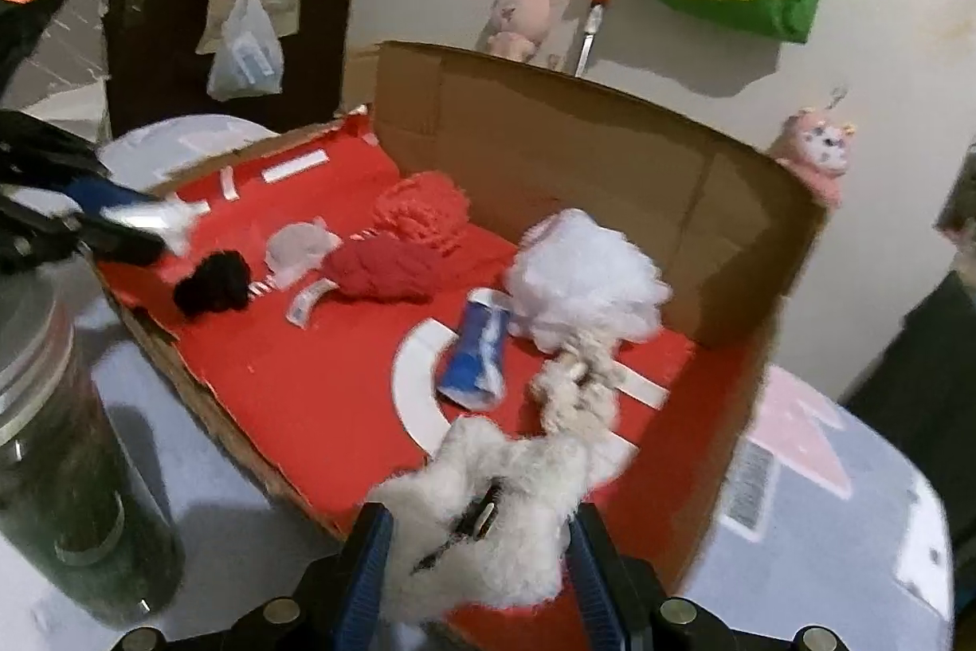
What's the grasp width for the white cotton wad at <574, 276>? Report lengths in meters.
0.087 m
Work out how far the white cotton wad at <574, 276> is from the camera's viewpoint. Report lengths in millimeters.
254 mm
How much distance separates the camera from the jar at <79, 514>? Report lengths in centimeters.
10.4 cm
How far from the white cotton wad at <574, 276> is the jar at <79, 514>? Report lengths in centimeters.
24.3 cm
